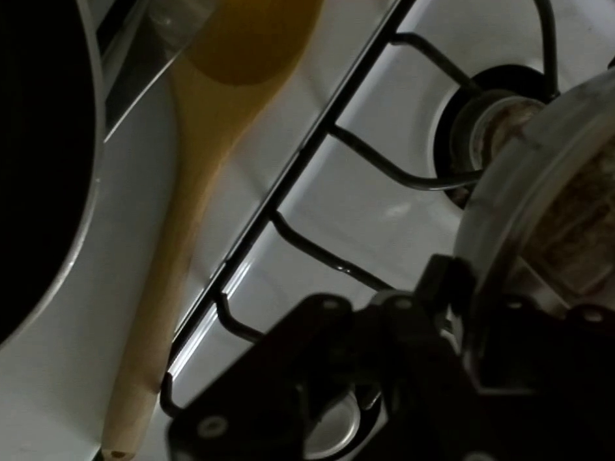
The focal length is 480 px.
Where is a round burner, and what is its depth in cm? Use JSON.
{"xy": [483, 118], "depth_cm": 29.7}
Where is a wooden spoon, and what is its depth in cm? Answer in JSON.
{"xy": [234, 68], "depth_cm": 21.9}
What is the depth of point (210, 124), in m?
0.223
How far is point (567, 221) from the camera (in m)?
0.171
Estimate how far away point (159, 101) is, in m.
0.224
